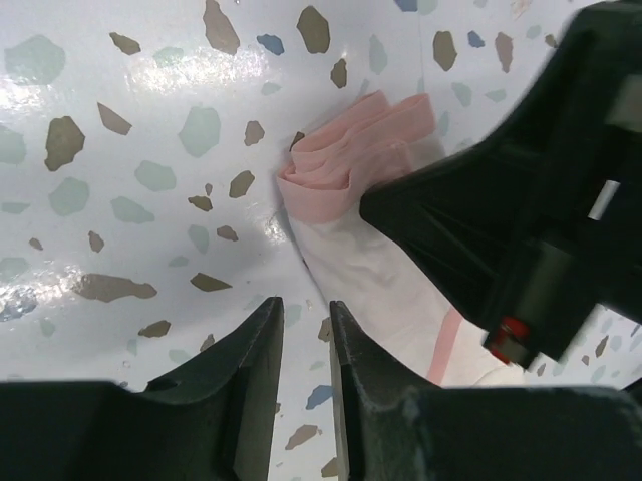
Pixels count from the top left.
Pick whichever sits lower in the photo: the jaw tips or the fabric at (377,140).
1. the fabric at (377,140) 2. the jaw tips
2

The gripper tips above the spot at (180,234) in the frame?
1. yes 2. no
2

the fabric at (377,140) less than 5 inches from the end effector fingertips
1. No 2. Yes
2

